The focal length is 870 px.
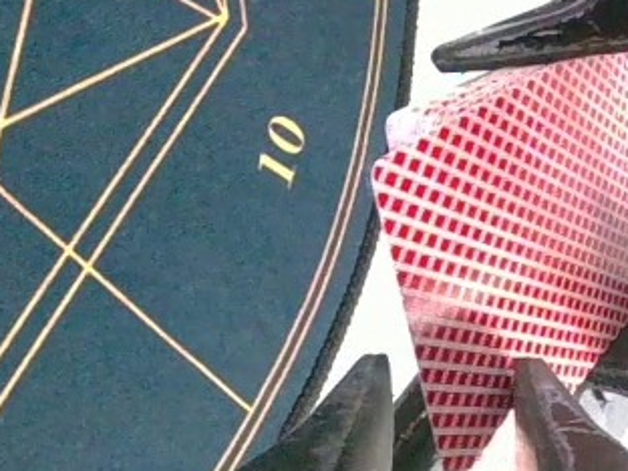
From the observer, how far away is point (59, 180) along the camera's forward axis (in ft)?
0.822

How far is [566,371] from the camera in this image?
6.54 inches

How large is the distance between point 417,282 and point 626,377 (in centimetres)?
6.7

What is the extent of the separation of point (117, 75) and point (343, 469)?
7.42 inches

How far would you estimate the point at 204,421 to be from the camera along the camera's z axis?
0.920ft

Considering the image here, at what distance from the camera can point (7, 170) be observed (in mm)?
241

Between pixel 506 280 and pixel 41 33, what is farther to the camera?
pixel 41 33

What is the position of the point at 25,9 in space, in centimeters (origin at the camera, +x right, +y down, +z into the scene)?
(-7.4, -5.9, 24.6)

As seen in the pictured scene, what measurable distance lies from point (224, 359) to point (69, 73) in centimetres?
9.8

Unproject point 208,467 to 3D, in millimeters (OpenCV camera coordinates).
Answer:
(-32, 74, 280)

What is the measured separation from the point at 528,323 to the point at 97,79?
157mm

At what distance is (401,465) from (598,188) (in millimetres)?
211

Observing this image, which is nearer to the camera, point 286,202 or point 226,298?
point 226,298

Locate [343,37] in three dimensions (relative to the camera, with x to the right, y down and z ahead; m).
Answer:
(0.012, -0.074, 0.330)

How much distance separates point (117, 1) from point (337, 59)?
9.0cm

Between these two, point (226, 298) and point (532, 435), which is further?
point (226, 298)

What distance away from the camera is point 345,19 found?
0.331 m

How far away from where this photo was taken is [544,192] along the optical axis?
0.521 feet

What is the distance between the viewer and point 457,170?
0.452 ft

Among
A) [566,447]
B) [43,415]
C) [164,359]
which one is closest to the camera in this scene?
[566,447]

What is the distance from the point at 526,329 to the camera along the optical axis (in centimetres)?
15.5

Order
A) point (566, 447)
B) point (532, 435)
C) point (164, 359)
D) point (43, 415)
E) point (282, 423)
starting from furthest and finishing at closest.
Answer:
point (282, 423), point (164, 359), point (43, 415), point (532, 435), point (566, 447)

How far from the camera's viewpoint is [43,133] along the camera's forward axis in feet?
0.814
